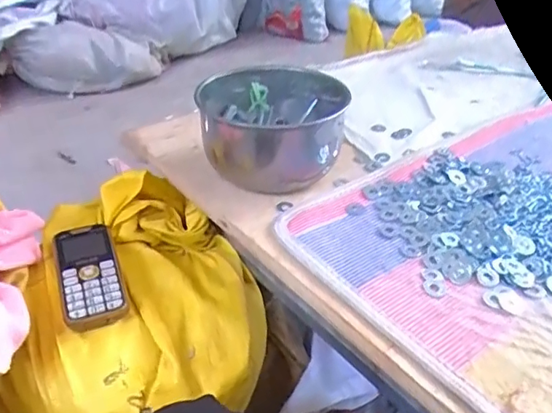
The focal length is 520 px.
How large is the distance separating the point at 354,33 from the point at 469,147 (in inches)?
35.30

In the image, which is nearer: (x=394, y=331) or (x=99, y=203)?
(x=394, y=331)

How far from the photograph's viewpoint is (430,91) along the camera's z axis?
0.841 metres

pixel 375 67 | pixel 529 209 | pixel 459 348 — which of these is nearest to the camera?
pixel 459 348

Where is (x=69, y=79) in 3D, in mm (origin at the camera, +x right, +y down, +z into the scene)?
(-676, -416, 1714)

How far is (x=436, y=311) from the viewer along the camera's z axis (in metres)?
0.427

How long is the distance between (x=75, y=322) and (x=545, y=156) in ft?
1.903

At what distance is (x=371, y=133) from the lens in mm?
716

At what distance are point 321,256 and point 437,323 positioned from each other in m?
0.117

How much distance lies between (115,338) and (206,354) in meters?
0.087

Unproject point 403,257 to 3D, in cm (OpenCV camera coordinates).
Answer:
(11.8, 4.8, 48.5)

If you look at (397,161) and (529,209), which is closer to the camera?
(529,209)

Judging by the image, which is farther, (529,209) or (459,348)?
(529,209)

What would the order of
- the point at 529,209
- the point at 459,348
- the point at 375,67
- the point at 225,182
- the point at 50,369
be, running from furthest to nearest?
the point at 375,67, the point at 225,182, the point at 529,209, the point at 50,369, the point at 459,348

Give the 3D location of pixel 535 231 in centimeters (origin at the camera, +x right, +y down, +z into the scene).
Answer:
(24.7, 2.4, 49.7)

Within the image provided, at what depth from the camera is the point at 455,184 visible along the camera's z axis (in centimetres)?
58.5

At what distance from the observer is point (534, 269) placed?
1.539ft

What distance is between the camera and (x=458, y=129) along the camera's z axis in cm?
71.5

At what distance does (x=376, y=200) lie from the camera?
561 millimetres

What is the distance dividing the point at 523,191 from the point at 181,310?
1.263 feet

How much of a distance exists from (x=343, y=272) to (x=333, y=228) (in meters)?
0.066

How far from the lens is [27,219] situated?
1.751 feet

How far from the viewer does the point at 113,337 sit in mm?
479
